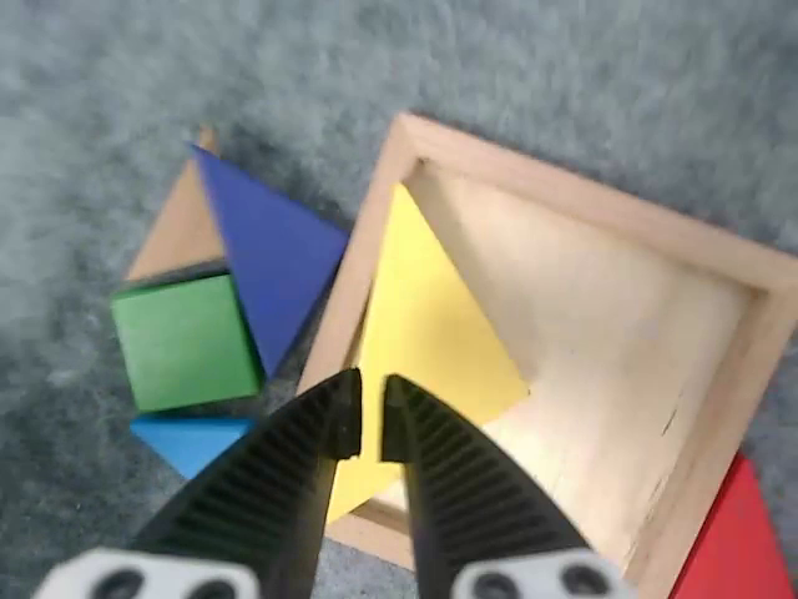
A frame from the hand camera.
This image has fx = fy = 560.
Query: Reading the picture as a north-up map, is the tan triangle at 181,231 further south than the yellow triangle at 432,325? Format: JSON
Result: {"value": "no"}
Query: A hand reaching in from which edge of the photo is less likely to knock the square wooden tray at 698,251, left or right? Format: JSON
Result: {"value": "left"}
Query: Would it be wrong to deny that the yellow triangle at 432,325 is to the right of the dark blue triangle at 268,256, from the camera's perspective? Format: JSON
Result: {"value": "yes"}
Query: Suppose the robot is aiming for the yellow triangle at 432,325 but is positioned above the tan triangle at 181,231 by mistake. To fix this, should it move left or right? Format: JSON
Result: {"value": "right"}
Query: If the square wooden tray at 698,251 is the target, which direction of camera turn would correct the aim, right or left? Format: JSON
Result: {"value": "right"}
